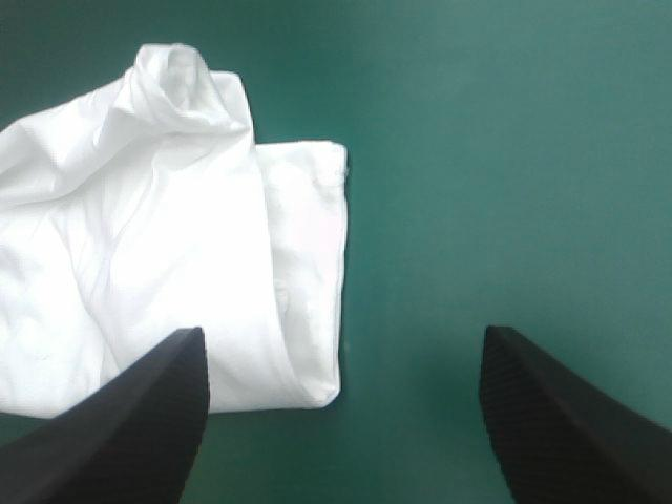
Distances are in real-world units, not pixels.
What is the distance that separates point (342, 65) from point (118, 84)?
0.139m

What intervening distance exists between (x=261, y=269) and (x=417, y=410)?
9.9 cm

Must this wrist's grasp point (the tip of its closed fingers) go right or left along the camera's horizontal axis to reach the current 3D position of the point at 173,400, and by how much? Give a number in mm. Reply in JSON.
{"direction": "left", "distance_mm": 32}

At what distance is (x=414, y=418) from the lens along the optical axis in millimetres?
233

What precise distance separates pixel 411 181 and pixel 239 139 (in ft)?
0.346

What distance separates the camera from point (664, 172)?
0.728 feet

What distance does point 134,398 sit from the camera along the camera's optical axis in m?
0.087

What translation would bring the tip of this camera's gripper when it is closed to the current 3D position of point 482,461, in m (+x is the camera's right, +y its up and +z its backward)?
(0.060, -0.066, -0.096)

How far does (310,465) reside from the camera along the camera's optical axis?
0.801ft

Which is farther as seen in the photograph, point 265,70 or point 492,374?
point 265,70

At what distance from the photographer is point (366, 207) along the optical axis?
0.265m

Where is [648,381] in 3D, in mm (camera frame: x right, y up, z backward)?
(123, -60, -205)

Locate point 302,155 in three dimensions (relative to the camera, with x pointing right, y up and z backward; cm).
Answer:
(-1.7, 3.9, -28.5)

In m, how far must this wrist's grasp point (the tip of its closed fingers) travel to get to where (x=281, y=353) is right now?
0.123

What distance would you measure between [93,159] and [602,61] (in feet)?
0.947

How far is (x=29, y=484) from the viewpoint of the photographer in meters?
0.063

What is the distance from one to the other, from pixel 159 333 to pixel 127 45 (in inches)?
7.96

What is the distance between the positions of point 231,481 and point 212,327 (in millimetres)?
76

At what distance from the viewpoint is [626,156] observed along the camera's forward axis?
229mm

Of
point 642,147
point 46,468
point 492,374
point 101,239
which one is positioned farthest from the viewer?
point 101,239

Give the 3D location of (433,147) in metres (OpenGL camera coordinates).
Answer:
(0.049, 0.040, -0.261)

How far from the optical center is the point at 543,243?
23.1cm

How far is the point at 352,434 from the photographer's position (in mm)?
241

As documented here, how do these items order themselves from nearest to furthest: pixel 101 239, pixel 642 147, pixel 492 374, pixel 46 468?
pixel 46 468 → pixel 492 374 → pixel 642 147 → pixel 101 239

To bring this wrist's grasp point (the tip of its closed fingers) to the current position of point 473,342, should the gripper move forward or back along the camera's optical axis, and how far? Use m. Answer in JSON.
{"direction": "forward", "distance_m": 0.109}

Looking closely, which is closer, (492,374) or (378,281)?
(492,374)
